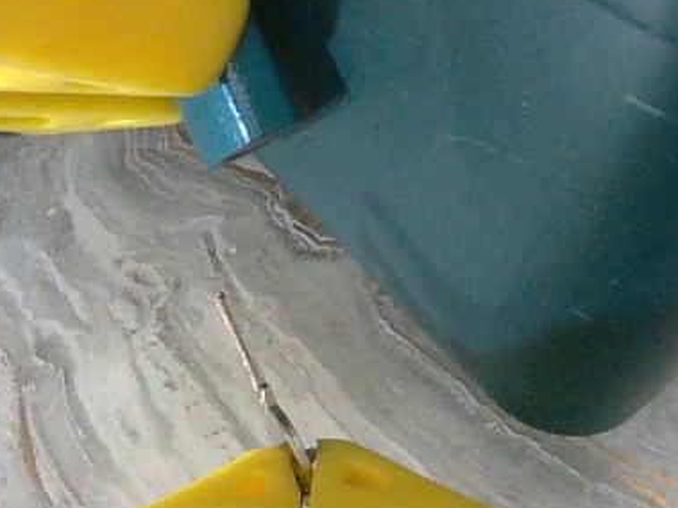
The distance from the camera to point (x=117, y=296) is 15.9 cm.
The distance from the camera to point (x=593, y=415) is 9.9 cm.
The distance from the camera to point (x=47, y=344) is 15.8 cm.
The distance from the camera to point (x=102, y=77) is 7.0 cm.
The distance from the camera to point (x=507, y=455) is 12.7 cm.
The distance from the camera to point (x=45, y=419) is 15.0 cm.
